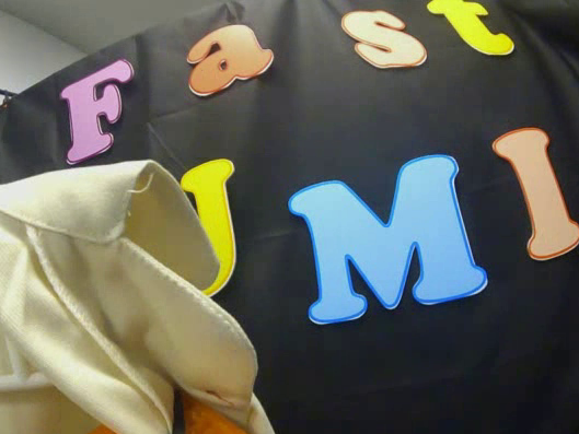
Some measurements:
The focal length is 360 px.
1. The surface at x=358, y=349 or the surface at x=206, y=15, which one's closer?
surface at x=358, y=349
2. How far back from the lens is the surface at x=419, y=165 (cm)? Number only.
66.3
3. What's the range from the camera to the surface at x=296, y=78 (cm)? Number only.
75.5
4. For this image, determine the depth of the surface at x=236, y=173. [cm] Number only.
73.9
5. What's the 3D distance the surface at x=296, y=78 to the surface at x=236, y=173 (cm)? Number only.
29.2
6. What is the distance between the surface at x=119, y=60 and the surface at x=317, y=54, measured point to point (cm)? Number only.
58.2
7. Distance, the surface at x=419, y=165 to the surface at x=358, y=349 (cm)? Number only.
41.1
